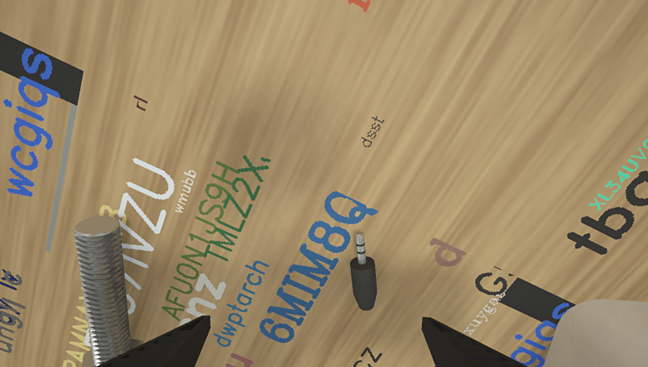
The end effector points straight at point (484, 268) after shifting 7.0 centimetres to the right and 1.0 centimetres up.
I need to move sideways to line up with the bolt, and the move is 8.7 centimetres to the left.
The fingertips lie closer to one of point (7, 307) and the plug: the plug.
Relative to the end effector, point (613, 245) falls on the right.
In the gripper frame, the vertical correction needed to align with the bolt is 0.3 centimetres up.
The gripper's remaining advance to be level with the bolt is 2.1 centimetres.
In this camera frame, the fingers aim at point (613, 245) once they move up.
